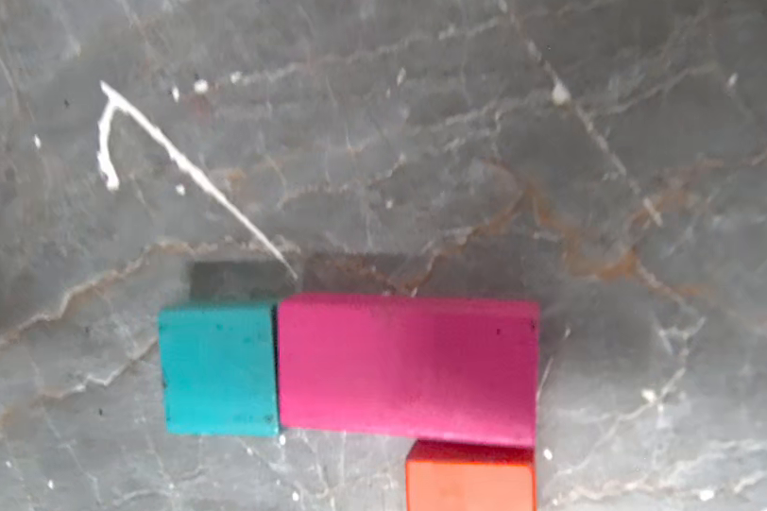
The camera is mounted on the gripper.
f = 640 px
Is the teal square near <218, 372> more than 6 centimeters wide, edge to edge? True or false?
False
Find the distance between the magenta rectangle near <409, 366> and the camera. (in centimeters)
14.3 centimeters
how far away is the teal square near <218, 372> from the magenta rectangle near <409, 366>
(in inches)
1.8 inches
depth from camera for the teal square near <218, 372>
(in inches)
6.0 inches
